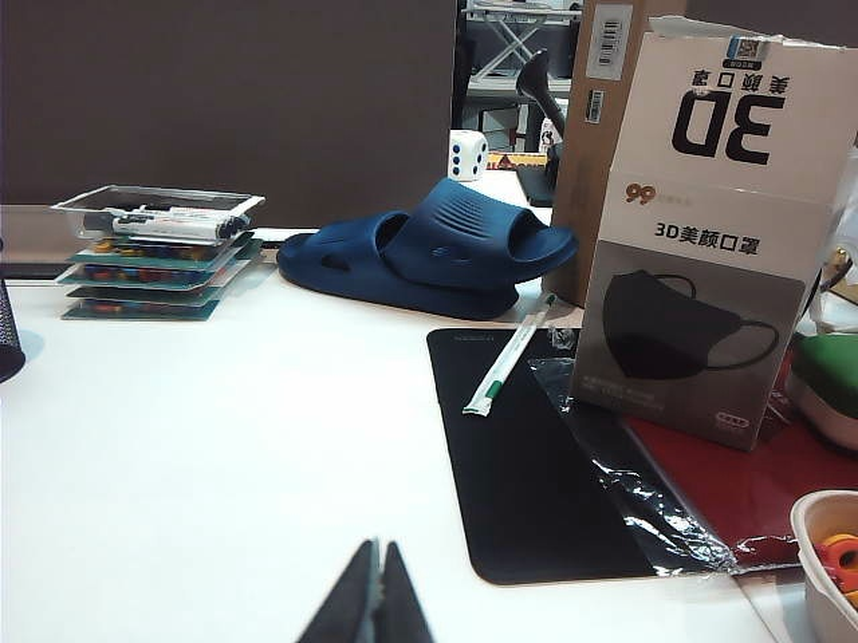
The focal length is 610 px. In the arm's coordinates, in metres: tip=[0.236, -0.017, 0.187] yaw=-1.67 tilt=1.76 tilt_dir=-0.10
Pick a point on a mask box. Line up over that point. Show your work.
Mask box: at (740, 121)
Going straight down, the gripper lands: below the image
Error right in the image ≈ 0.170 m
Error up in the image ≈ 0.282 m
Image right, in the arm's axes = (cos(yaw), sin(yaw)) = (cos(-1.67), sin(-1.67)) = (-0.099, -0.995)
Image up, in the arm's axes = (-sin(yaw), cos(yaw)) = (0.995, -0.099)
Move = error right · image right + error up · image up = 0.170 · (-0.099, -0.995) + 0.282 · (0.995, -0.099) = (0.264, -0.197) m
New position = tip + move = (0.236, -0.017) + (0.264, -0.197) = (0.500, -0.214) m
Distance to move = √(0.264² + (-0.197)²) = 0.329 m
Lined up to begin with (within 0.02 m)? 0.329 ≥ 0.02, so no
